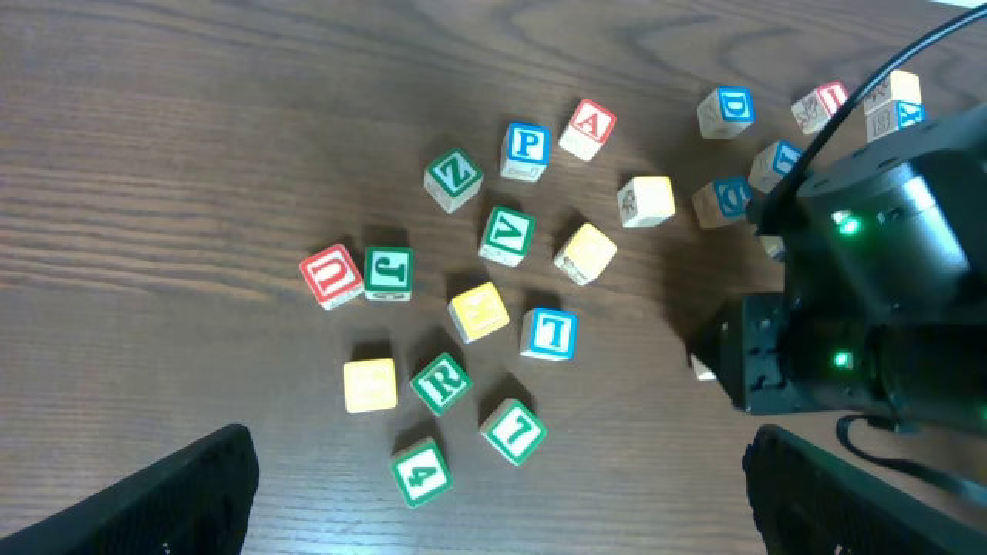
Is the gripper lined up with the yellow-topped cube seen at (478, 310) to within 5 cm? (yes/no)
no
how far left-right is the plain wooden cube seen at (645, 199) relative to the hand
A rough figure will do. Tell me briefly.
Roughly 11 cm to the right.
Say how far the tool tip is from the green block seen at (440, 384). A rough figure will do. Tell me briefly.
I'd put it at 23 cm.
Tell me which way, left or right, the TCP should go for the green-lettered cube seen at (515, 432). Tell me briefly.
Right for the green-lettered cube seen at (515, 432).
remaining TCP advance to the yellow-topped cube seen at (478, 310)? A rough figure will do. Tell me briefly.
22 cm in the pointing direction.
What advance is still needed to bring the fingertips level with the plain wooden cube seen at (645, 199)? A rough figure will do. Tell me briefly.
Approximately 29 cm.
The green-lettered cube seen at (515, 432) — how far ahead of the fingertips along the approach axis? A rough figure will do. Tell me briefly.
About 17 cm.
